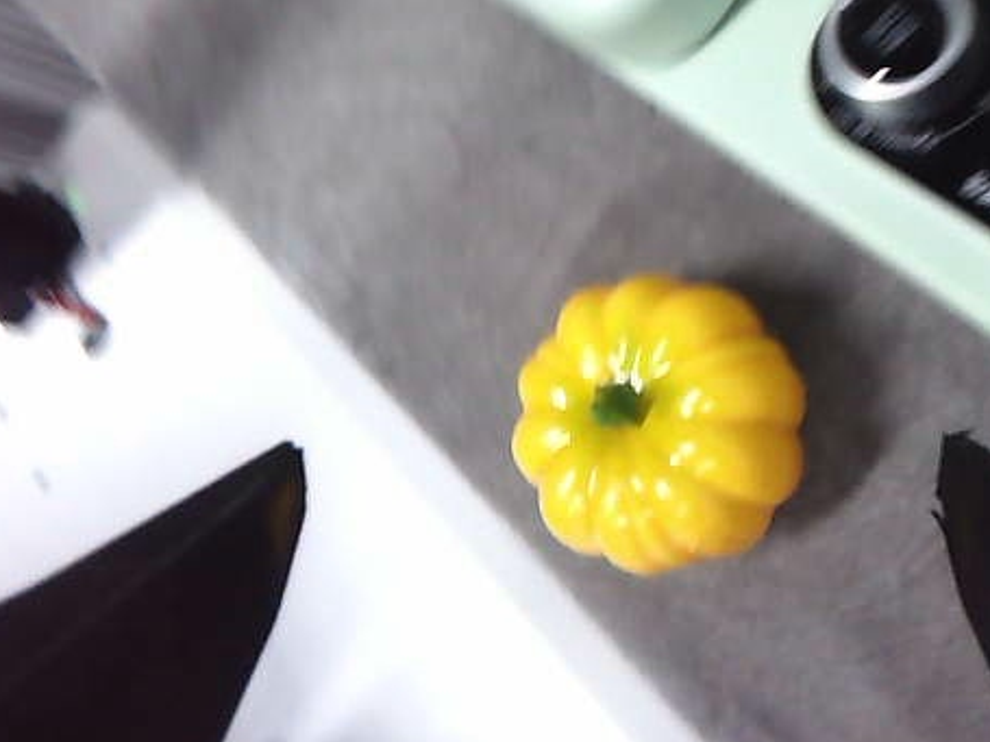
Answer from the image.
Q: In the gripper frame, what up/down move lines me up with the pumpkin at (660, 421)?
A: 6.4 centimetres down.
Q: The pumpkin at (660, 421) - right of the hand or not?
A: Yes.
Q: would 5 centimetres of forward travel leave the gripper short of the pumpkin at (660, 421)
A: Yes.
